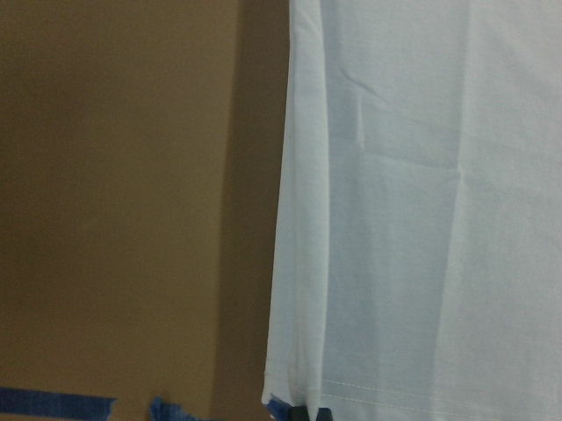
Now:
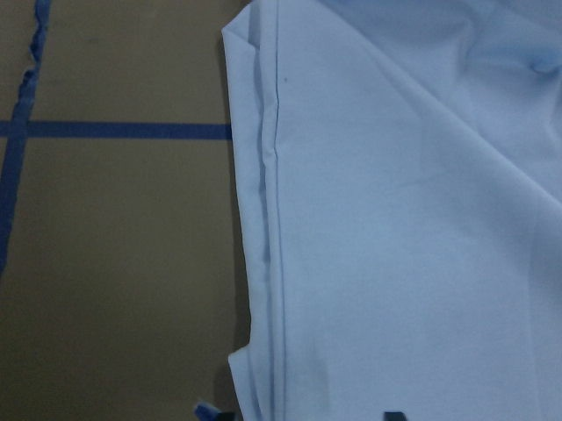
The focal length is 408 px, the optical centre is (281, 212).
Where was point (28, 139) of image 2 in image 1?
out of view
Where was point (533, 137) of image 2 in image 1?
out of view
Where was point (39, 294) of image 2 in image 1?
out of view
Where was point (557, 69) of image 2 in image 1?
out of view
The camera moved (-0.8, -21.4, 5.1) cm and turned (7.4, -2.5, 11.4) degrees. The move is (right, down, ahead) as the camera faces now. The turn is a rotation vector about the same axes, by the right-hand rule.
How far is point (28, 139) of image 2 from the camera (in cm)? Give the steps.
Same point in image 1: out of view, so can't triangulate
Estimated depth: about 22.0 cm
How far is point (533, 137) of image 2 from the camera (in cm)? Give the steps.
Same point in image 1: out of view, so can't triangulate
Estimated depth: about 25.1 cm
